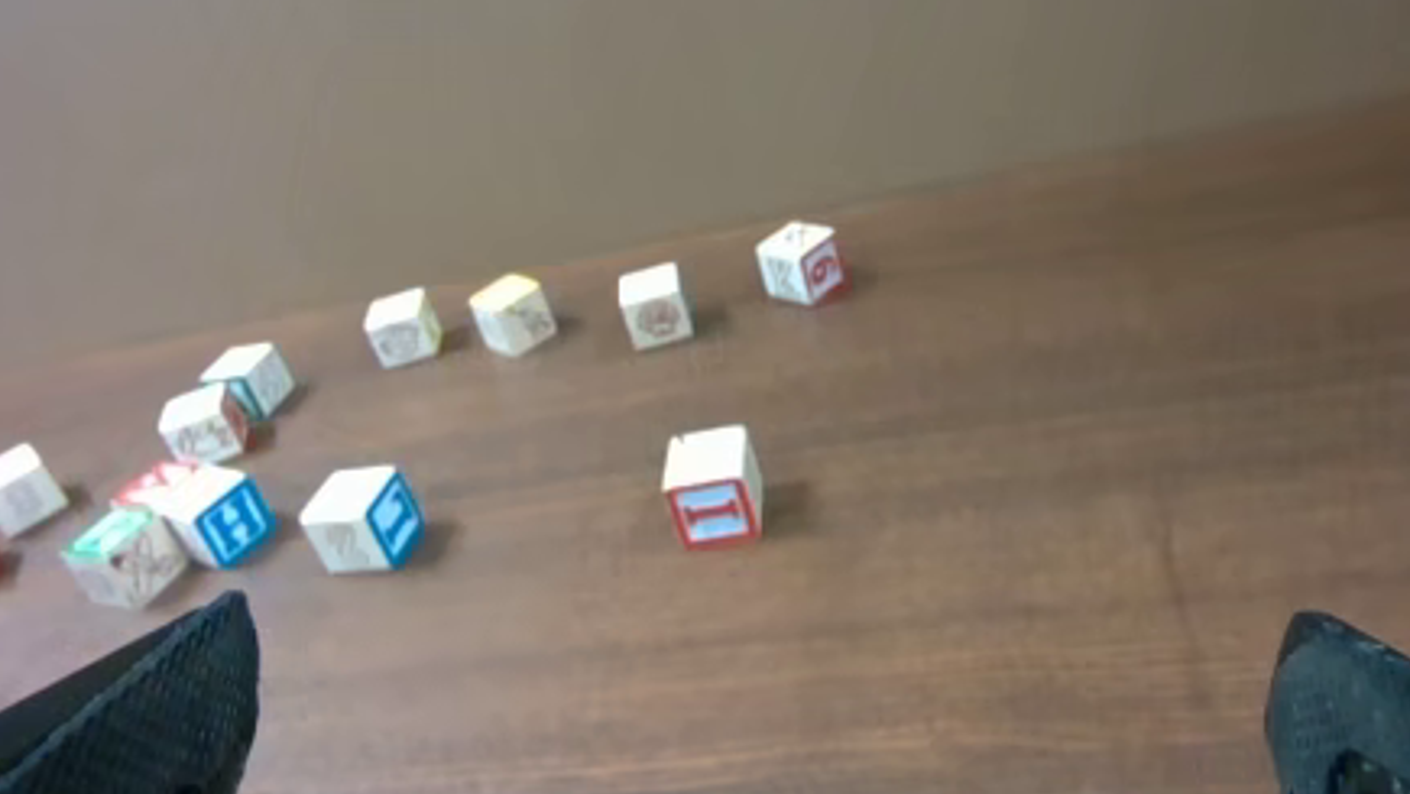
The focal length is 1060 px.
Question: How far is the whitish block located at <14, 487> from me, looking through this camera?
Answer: About 51.3 centimetres

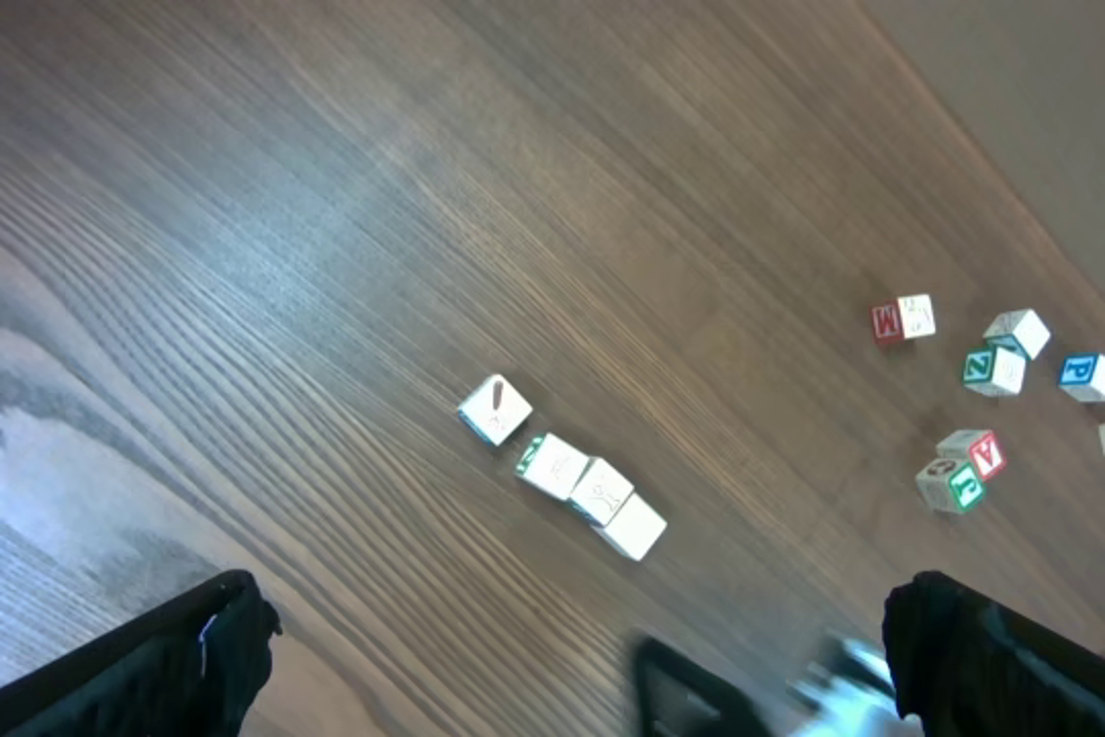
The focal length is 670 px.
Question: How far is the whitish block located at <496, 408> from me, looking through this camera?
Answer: About 38.2 centimetres

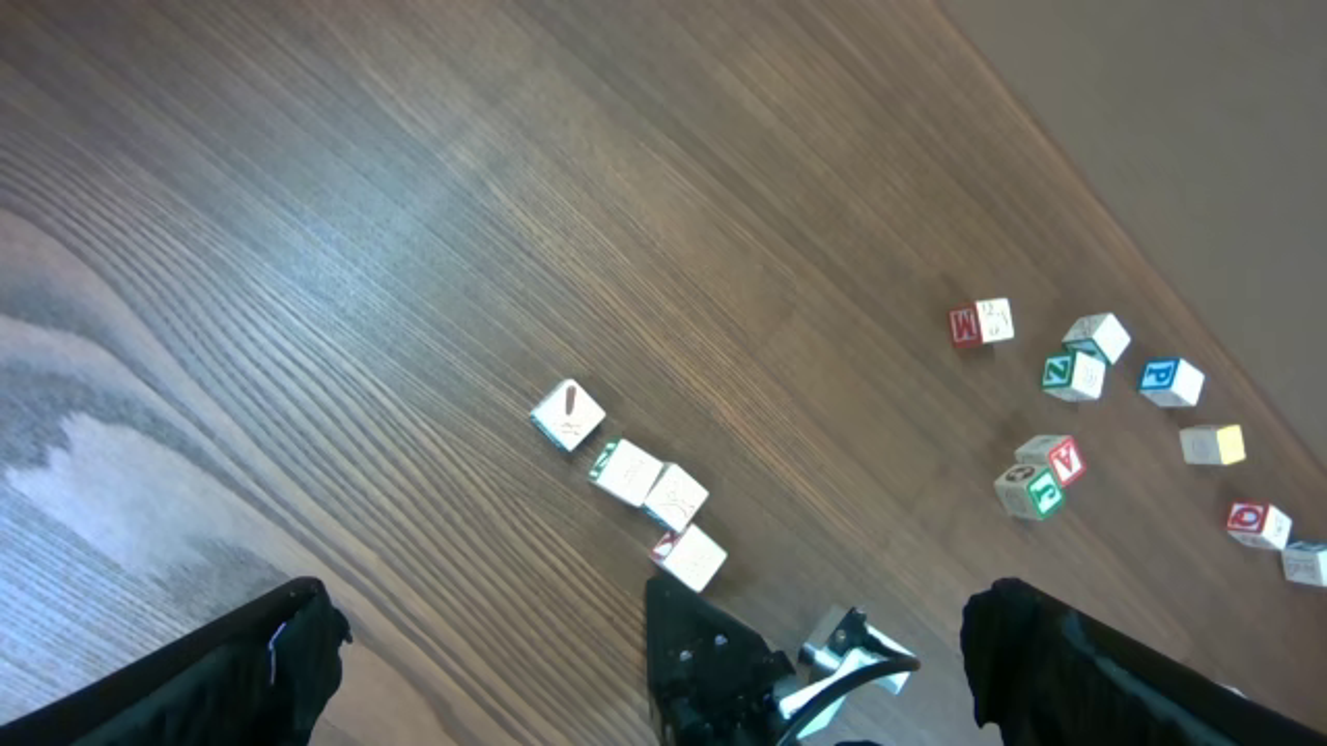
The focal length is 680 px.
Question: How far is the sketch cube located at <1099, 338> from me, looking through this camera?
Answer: About 51.7 centimetres

